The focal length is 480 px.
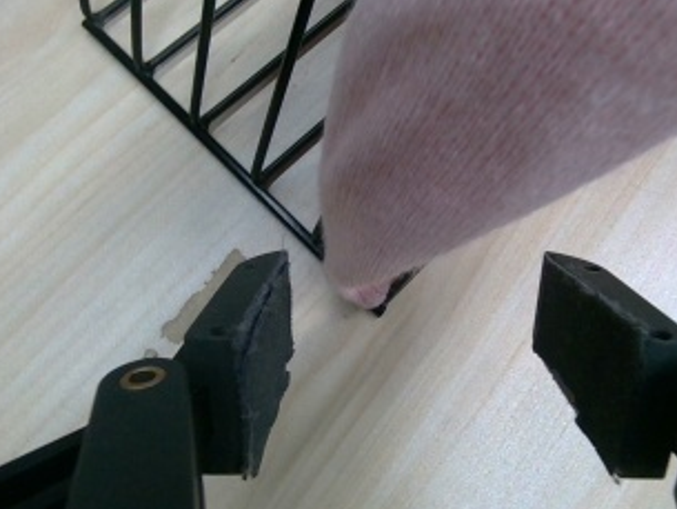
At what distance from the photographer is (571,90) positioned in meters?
0.055

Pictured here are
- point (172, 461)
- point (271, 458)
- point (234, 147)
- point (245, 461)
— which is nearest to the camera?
point (172, 461)

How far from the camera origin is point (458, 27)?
0.060m

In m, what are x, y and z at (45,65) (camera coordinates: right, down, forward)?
(-0.115, -0.074, 0.198)

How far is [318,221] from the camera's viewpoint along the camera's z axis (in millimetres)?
174

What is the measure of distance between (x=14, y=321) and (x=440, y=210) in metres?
0.162

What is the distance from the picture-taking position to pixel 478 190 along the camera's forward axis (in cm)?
7.3

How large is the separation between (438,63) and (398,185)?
23 millimetres

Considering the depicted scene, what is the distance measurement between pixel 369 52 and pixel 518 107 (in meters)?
0.026

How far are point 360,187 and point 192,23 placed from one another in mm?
154

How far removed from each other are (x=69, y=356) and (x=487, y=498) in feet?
0.491

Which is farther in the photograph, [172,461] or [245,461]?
[245,461]

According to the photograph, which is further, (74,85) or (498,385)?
(74,85)

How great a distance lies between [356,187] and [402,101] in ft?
0.074

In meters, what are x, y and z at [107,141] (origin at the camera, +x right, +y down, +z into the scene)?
(-0.087, -0.043, 0.189)

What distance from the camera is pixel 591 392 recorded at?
8.1 cm

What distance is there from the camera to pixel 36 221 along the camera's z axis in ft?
0.597

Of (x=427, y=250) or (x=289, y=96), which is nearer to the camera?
(x=427, y=250)

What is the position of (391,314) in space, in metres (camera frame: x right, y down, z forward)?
(0.019, 0.022, 0.172)

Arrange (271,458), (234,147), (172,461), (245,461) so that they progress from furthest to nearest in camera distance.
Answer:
1. (234,147)
2. (271,458)
3. (245,461)
4. (172,461)

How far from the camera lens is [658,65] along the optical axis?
0.050 meters

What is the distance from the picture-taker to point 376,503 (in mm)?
158

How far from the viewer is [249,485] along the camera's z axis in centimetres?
16.0
